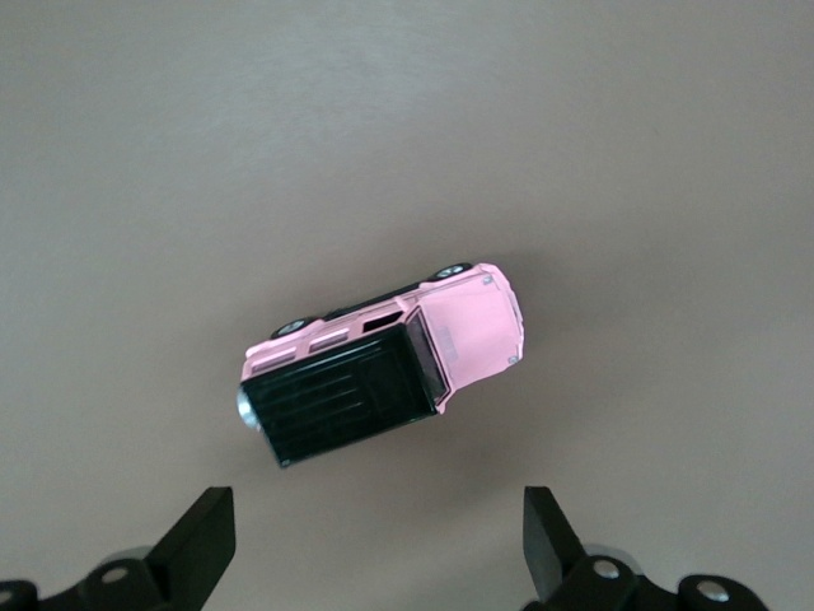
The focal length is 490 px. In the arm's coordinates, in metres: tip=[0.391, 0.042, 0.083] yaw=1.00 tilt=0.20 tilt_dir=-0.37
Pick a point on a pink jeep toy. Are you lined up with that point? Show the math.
Pink jeep toy: at (349, 374)
Spot straight below the gripper: (381, 434)
Offset right in the image: about -0.011 m
Offset up in the image: about 0.027 m
Image right, in the arm's axes = (cos(yaw), sin(yaw)) = (cos(1.00), sin(1.00)) = (0.540, 0.841)
Image up, in the arm's axes = (-sin(yaw), cos(yaw)) = (-0.841, 0.540)
Move = offset right * image right + offset up * image up = -0.011 * (0.540, 0.841) + 0.027 * (-0.841, 0.540) = (-0.029, 0.005) m
Goal = tip + move = (0.391, 0.042) + (-0.029, 0.005) = (0.362, 0.047) m
Distance to move = sqrt((-0.029)^2 + 0.005^2) = 0.029 m
Lined up (within 0.02 m)? 0.029 >= 0.02, so no
